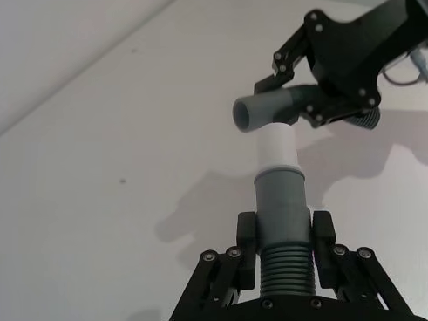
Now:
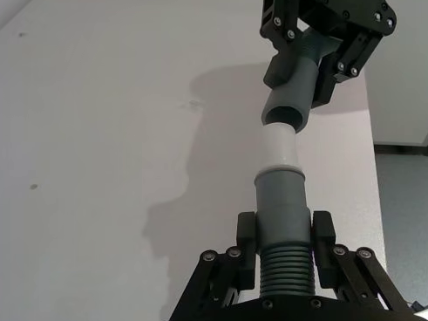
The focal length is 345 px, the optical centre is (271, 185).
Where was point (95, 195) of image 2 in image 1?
[173, 201]
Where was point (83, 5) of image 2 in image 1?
[186, 30]
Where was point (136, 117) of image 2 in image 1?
[218, 136]
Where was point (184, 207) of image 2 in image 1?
hidden
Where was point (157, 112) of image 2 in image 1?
[236, 134]
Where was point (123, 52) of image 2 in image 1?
[214, 76]
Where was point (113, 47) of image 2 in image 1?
[207, 70]
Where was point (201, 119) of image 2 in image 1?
hidden
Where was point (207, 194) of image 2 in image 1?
hidden
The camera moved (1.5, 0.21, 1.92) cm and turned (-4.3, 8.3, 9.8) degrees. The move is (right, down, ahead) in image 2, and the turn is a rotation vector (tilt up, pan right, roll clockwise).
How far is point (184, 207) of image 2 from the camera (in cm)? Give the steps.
In image 1: hidden, so can't triangulate
Depth ≈ 32.0 cm
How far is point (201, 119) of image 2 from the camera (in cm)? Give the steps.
In image 1: hidden, so can't triangulate
Depth ≈ 41.2 cm
